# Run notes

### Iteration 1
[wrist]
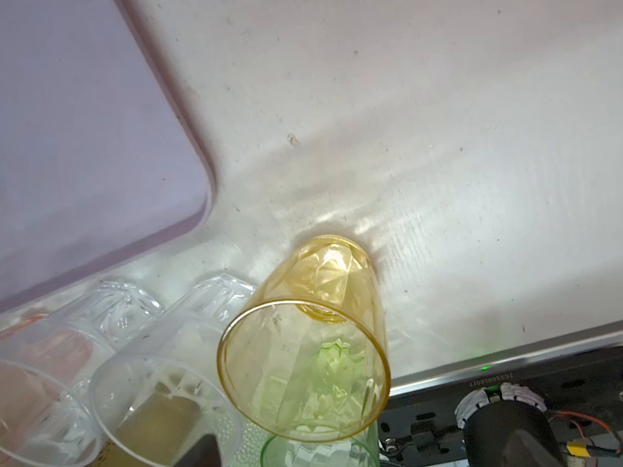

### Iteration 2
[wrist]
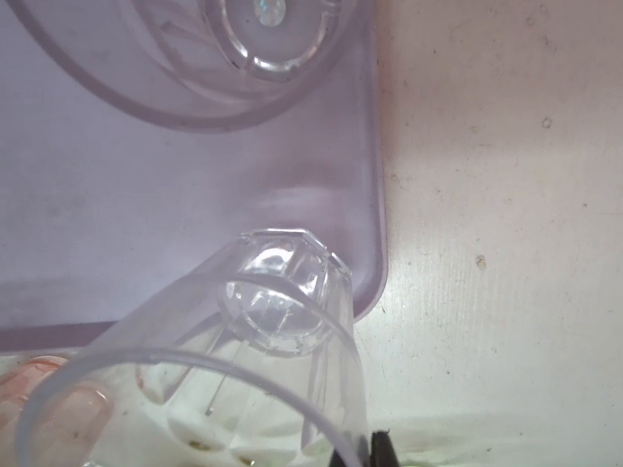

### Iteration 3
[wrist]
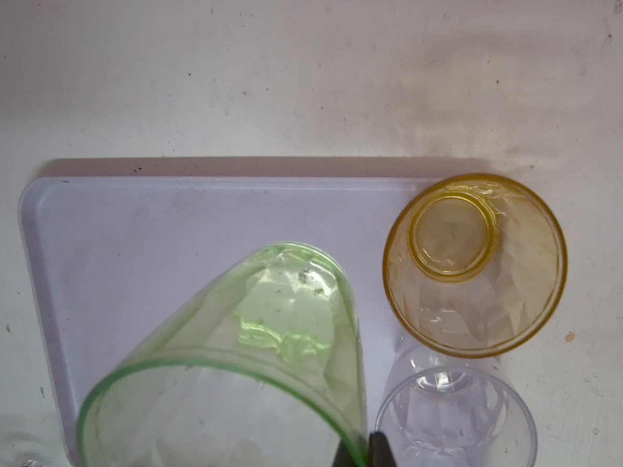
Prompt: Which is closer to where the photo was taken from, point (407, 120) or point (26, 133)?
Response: point (407, 120)

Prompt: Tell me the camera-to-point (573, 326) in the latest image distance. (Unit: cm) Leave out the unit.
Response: 23.1

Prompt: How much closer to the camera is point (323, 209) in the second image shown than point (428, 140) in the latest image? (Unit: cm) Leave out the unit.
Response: 5.8

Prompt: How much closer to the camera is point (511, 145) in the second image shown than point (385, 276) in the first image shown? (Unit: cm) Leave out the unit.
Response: 7.8

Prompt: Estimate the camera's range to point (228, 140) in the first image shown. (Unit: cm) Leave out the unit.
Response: 22.7

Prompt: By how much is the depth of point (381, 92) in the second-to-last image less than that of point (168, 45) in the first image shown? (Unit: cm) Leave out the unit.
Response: 5.0

